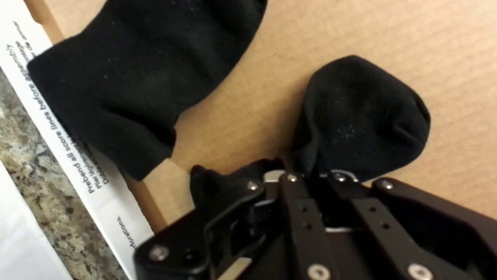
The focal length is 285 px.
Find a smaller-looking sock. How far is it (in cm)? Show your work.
Location: (364, 121)
Opposite edges: (303, 111), (430, 129)
Span in the image = sqrt((430 - 303)^2 + (129 - 111)^2) = 128 px
Actual span ≈ 7.0 cm
Depth = focal length * actual span / span in the image = 285 * 7.0 / 128 = 15.6 cm
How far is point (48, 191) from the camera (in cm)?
20.9
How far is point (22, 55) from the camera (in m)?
0.158
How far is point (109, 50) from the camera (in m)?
0.160
